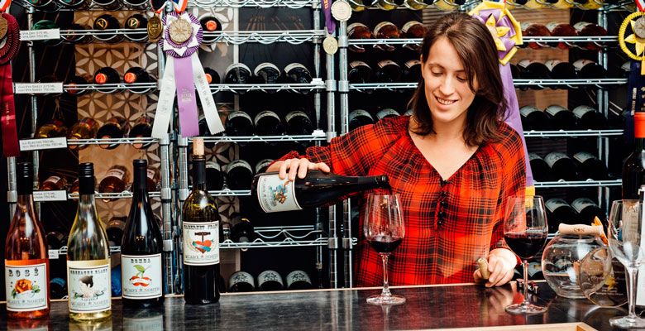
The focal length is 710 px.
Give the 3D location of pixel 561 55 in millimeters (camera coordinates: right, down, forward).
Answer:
(1396, -639, 4164)

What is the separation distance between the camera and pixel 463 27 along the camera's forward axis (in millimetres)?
1954

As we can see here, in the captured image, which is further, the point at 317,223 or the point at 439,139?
the point at 317,223

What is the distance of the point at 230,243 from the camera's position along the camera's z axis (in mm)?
3555

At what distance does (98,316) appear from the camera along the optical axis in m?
1.41

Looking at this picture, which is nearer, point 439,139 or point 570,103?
point 439,139

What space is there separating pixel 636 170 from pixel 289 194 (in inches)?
59.9

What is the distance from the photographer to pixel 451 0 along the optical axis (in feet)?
12.2

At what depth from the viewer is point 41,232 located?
59.7 inches

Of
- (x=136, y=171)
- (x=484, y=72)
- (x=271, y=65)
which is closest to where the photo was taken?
(x=136, y=171)

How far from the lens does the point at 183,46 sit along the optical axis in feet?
10.8

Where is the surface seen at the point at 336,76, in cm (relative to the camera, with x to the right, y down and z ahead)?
(8, -50, 405)

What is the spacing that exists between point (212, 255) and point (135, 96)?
2649mm

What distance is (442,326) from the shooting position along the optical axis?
1329 millimetres

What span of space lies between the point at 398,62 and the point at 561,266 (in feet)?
8.19

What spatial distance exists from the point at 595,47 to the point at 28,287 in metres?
3.28

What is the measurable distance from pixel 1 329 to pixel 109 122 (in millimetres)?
2426

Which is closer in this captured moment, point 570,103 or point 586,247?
point 586,247

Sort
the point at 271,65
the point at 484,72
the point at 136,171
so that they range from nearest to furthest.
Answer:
the point at 136,171 < the point at 484,72 < the point at 271,65

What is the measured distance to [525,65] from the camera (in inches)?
150

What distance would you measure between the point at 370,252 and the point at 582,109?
7.28ft

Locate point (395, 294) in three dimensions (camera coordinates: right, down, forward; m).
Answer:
(0.17, 0.29, 1.61)

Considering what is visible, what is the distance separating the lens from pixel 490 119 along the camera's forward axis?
2111mm
